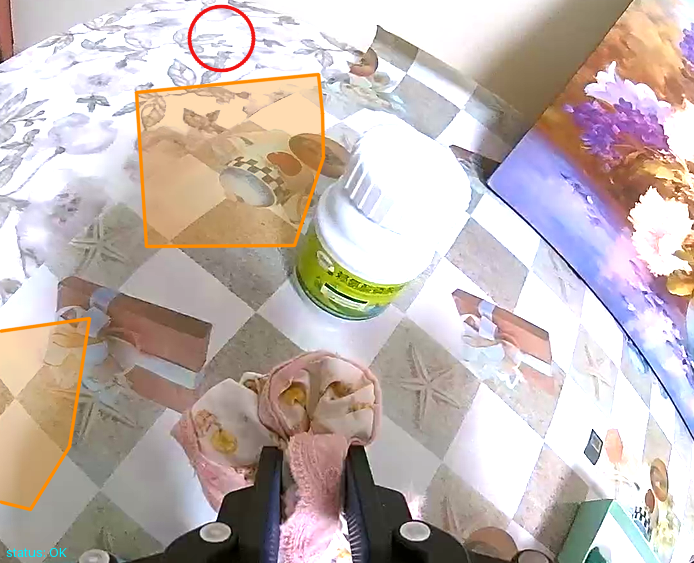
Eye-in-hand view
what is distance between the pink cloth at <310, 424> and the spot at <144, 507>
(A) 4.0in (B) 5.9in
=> (A) 4.0in
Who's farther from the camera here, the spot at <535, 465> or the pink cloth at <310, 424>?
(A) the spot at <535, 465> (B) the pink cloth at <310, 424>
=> (A) the spot at <535, 465>
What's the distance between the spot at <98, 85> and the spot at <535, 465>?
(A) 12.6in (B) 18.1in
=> (B) 18.1in
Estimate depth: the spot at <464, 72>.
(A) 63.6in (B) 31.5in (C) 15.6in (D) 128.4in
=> (C) 15.6in
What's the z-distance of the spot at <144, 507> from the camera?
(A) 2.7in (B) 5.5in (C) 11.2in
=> (B) 5.5in
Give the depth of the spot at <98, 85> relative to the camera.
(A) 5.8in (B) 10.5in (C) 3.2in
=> (B) 10.5in
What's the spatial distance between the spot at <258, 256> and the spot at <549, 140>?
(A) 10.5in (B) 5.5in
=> (A) 10.5in
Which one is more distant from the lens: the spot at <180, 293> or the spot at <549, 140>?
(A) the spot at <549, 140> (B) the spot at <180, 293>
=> (A) the spot at <549, 140>
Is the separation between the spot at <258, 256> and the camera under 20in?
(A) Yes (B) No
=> (A) Yes
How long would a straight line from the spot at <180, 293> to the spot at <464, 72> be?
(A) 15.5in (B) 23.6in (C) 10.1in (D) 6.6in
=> (A) 15.5in
